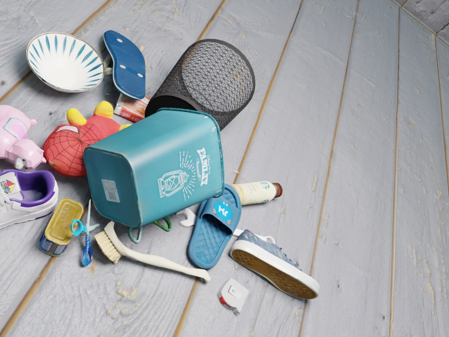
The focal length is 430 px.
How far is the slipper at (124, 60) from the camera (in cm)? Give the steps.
Opposite edges: (119, 33), (134, 99)
True span across the line of sight ≈ 17.5 cm
Apparent span = √((134 - 119)² + (99 - 33)²) = 68 px
Depth = focal length · true span / apparent span = 430 · 17.5 / 68 = 110.7 cm
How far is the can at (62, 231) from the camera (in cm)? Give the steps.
Opposite edges: (74, 200), (48, 254)
True span across the line of sight ≈ 11.6 cm
Apparent span = √((74 - 48)² + (254 - 200)²) = 60 px
Depth = focal length · true span / apparent span = 430 · 11.6 / 60 = 83.1 cm
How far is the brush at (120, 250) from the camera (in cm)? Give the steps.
Opposite edges: (104, 228), (206, 282)
True span across the line of sight ≈ 23.9 cm
Apparent span = √((206 - 104)² + (282 - 228)²) = 115 px
Depth = focal length · true span / apparent span = 430 · 23.9 / 115 = 89.4 cm
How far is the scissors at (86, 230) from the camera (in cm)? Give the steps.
Opposite edges: (91, 199), (83, 266)
True span across the line of sight ≈ 13.0 cm
Apparent span = √((91 - 83)² + (266 - 199)²) = 67 px
Depth = focal length · true span / apparent span = 430 · 13.0 / 67 = 83.4 cm
